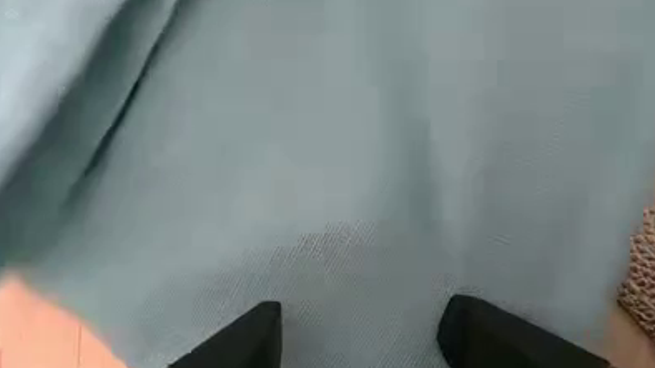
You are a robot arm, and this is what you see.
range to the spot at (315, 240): 0.12 m
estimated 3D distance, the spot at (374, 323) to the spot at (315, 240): 0.02 m
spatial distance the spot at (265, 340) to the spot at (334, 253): 0.03 m
